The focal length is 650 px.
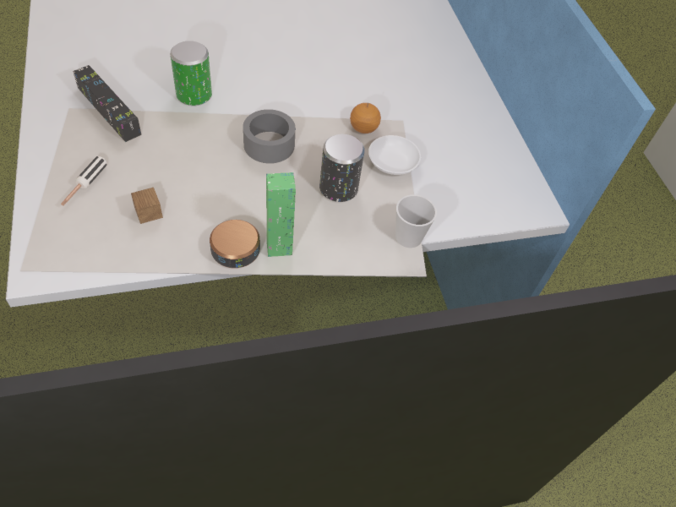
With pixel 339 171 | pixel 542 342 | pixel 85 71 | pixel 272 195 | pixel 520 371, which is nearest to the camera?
pixel 542 342

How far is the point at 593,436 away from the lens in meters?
1.24

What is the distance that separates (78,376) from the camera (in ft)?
2.10

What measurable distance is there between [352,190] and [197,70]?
39.3 cm

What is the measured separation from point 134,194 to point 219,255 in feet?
0.64

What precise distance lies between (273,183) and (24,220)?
18.45 inches

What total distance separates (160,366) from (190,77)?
2.550 ft

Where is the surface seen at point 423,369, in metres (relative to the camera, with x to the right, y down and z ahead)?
(0.106, 0.143, 0.796)

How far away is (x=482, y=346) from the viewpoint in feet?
2.55

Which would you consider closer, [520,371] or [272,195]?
[520,371]

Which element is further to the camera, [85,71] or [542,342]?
[85,71]

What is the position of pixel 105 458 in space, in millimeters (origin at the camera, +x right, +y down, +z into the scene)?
(-288, 253, 799)

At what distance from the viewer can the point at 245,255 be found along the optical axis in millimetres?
1081

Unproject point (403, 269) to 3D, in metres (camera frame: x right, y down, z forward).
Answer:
(0.115, 0.029, 1.132)

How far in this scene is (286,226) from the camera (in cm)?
106.0

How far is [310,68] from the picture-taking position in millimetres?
1438

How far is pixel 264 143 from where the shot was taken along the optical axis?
3.997 feet

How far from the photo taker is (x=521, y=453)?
122.6 centimetres

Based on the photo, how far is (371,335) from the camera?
697mm

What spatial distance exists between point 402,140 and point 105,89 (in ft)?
1.95

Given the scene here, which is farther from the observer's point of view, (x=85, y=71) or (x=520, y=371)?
(x=85, y=71)

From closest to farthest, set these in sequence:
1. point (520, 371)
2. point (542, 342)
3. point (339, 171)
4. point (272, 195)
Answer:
1. point (542, 342)
2. point (520, 371)
3. point (272, 195)
4. point (339, 171)

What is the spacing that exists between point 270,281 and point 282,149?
760 millimetres
